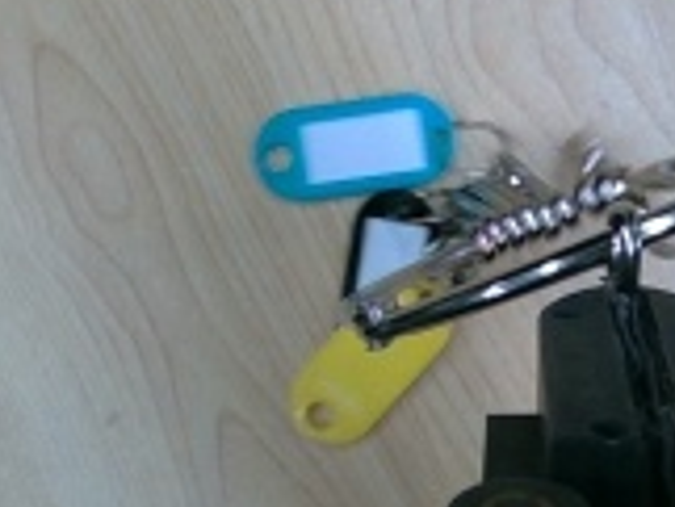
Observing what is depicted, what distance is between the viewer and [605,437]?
0.252 ft

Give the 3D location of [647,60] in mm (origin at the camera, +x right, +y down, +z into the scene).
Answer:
(74, -46, 210)

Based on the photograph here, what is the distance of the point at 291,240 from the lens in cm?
22.5

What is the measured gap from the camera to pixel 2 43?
0.235 metres

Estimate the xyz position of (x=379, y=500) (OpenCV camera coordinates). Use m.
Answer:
(0.011, 0.061, 0.223)

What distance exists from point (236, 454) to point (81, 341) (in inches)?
1.78

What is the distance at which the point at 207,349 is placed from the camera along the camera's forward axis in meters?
0.229

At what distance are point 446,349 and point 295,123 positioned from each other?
64mm

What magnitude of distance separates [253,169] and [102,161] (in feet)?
0.115

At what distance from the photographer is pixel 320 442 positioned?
22.5cm

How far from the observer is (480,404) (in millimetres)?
218

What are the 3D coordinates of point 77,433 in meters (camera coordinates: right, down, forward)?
(-0.060, 0.044, 0.235)

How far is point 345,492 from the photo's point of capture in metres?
0.225

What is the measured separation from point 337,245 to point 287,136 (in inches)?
1.09

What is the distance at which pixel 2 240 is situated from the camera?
0.236 m

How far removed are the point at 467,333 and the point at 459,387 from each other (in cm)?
1.3

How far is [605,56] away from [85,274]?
13.3cm

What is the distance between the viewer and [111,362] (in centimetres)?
23.3
